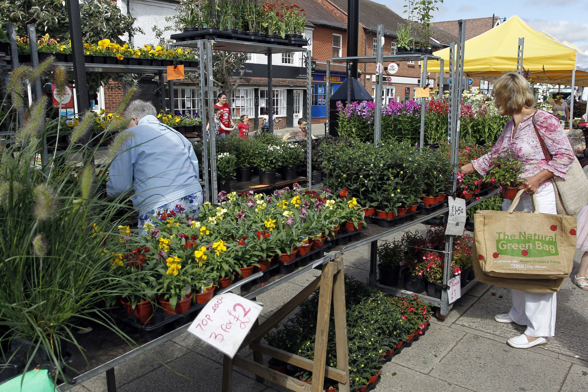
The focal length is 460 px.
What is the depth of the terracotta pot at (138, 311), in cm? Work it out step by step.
Opposite edges: (124, 308), (153, 308)
True size ≈ 10.9 cm
Apparent size = 153 − 124 = 29 px
Distance from the camera = focal length × true size ÷ apparent size = 460 × 10.9 ÷ 29 = 172.9 cm
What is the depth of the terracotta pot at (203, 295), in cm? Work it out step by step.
Opposite edges: (194, 299), (215, 287)
True size ≈ 9.9 cm
Apparent size = √((215 − 194)² + (299 − 287)²) = 24 px
Distance from the camera = focal length × true size ÷ apparent size = 460 × 9.9 ÷ 24 = 189.8 cm
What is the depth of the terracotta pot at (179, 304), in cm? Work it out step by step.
Opposite edges: (159, 301), (192, 295)
True size ≈ 13.4 cm
Apparent size = √((192 − 159)² + (301 − 295)²) = 34 px
Distance from the camera = focal length × true size ÷ apparent size = 460 × 13.4 ÷ 34 = 181.3 cm
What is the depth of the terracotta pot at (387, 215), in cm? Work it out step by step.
Opposite edges: (376, 214), (396, 215)
True size ≈ 12.7 cm
Apparent size = √((396 − 376)² + (215 − 214)²) = 20 px
Distance from the camera = focal length × true size ÷ apparent size = 460 × 12.7 ÷ 20 = 292.1 cm
